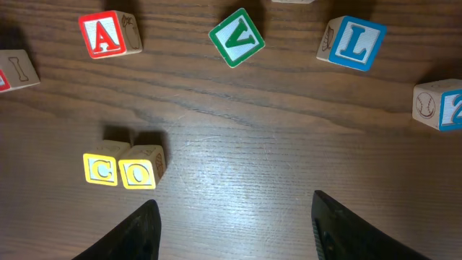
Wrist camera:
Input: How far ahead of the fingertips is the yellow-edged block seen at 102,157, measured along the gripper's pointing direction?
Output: about 10.0 centimeters
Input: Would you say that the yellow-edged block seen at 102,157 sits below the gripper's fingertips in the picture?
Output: no
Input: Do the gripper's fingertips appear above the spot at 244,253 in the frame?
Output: yes
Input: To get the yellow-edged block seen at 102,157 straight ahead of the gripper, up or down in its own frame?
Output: down
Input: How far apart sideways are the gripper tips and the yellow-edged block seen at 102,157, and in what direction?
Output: left 11.0 centimeters
